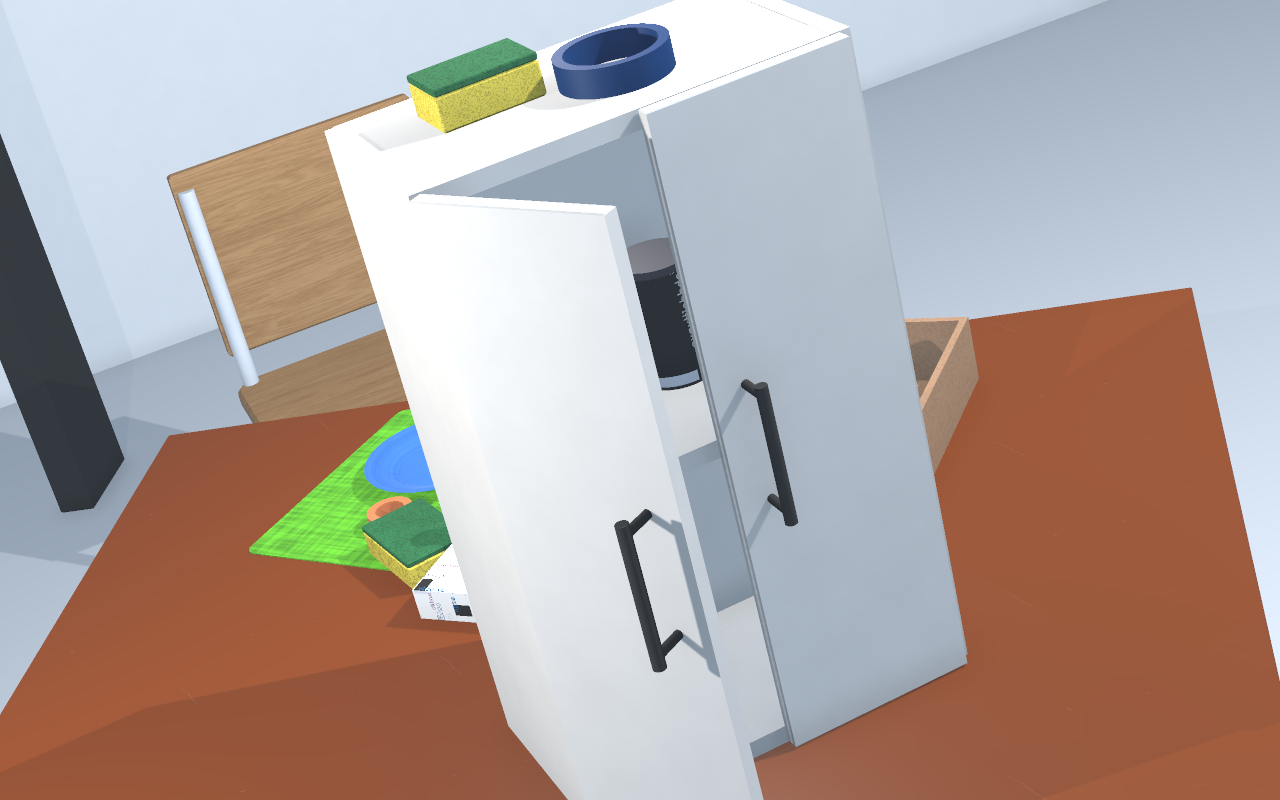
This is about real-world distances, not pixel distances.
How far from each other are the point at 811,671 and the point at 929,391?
0.456 m

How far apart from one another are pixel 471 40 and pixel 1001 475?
322.1 centimetres

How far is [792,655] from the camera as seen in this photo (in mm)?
1850

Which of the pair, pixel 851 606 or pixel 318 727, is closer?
pixel 851 606

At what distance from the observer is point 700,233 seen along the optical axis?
1.674 metres

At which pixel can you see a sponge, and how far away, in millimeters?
[476, 85], 1674 millimeters

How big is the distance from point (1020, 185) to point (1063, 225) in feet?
0.843

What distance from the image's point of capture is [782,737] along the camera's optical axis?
189.5cm

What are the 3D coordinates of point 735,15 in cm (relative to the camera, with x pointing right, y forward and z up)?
(7.6, 177.1, 30.8)

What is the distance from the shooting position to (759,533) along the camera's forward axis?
1.792 metres

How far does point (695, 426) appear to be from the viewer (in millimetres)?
1790

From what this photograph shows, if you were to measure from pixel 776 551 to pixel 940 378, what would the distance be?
509mm

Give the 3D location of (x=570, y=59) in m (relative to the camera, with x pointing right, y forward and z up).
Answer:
(-0.054, 1.719, 0.264)

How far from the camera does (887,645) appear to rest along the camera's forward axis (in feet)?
6.200

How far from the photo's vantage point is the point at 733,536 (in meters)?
2.047

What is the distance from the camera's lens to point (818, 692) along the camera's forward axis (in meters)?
1.875

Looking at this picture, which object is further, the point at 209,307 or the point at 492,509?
the point at 209,307

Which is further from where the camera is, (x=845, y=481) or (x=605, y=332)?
(x=845, y=481)
